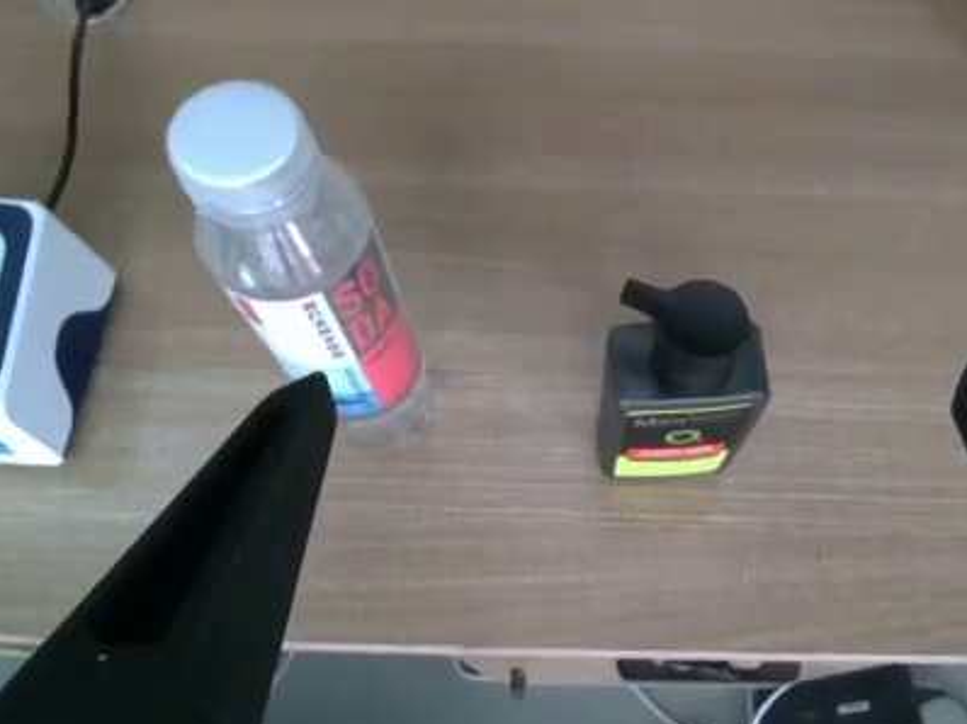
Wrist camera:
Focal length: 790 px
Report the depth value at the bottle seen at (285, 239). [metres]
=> About 0.239 metres
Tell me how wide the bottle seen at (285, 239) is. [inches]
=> About 2.1 inches
